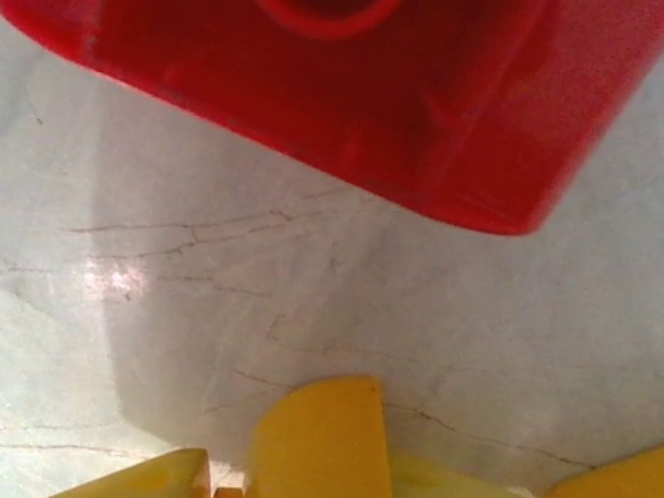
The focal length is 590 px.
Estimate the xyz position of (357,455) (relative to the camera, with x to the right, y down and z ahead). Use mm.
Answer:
(3, 26, 74)

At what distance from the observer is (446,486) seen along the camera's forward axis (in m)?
0.08

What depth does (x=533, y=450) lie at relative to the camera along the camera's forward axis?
0.09m

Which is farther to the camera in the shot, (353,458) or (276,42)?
(353,458)

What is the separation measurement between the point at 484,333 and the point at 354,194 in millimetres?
27

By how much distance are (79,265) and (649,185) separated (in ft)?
0.25

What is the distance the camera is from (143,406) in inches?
3.66

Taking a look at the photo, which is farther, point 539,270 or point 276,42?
point 539,270

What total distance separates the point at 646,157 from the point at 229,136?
49mm

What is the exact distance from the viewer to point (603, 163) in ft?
0.24

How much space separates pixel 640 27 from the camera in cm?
4.8

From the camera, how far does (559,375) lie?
0.09 meters

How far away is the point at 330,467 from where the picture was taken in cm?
7.2

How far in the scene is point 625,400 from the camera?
8.7cm

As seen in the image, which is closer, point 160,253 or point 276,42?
point 276,42

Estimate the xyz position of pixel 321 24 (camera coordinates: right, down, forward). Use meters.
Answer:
(-0.001, -0.018, 0.047)

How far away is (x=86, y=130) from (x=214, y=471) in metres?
0.06

